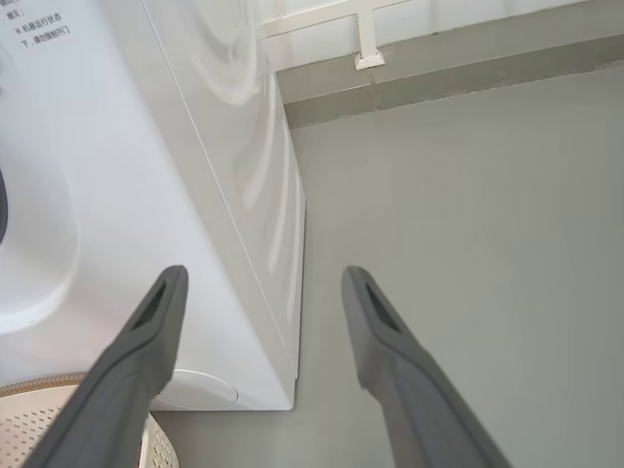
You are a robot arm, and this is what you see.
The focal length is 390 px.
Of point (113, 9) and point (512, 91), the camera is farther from point (512, 91).
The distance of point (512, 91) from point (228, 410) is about eighty-four centimetres.
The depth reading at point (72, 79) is nineteen centimetres.
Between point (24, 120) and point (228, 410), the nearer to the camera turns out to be point (24, 120).
